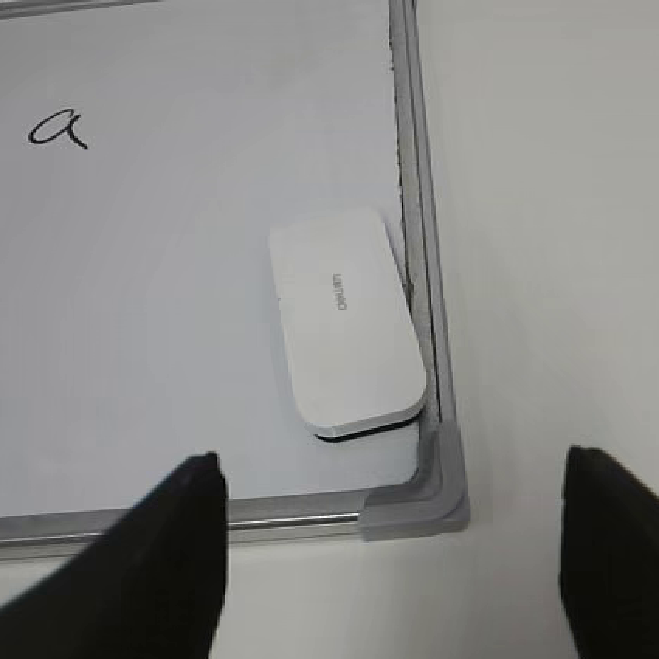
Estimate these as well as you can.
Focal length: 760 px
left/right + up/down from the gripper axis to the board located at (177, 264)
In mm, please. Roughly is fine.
left by 115, down by 65

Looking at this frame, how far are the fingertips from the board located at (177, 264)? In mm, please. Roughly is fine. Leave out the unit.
345

